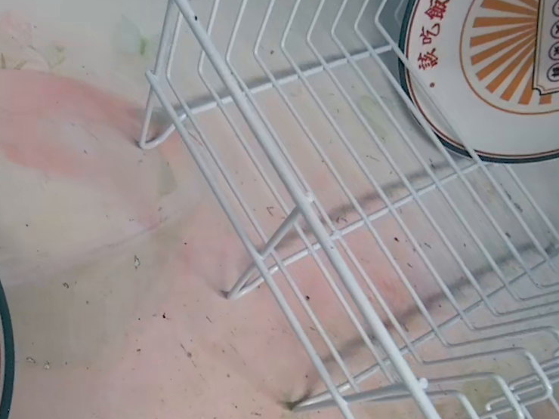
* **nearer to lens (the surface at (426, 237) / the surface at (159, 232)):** The surface at (159, 232)
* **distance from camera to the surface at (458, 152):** 47 centimetres
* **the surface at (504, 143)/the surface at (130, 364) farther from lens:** The surface at (504, 143)
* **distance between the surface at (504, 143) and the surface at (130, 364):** 30 centimetres
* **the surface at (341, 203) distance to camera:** 41 centimetres
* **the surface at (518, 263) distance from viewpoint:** 47 centimetres
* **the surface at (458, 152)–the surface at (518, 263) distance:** 9 centimetres
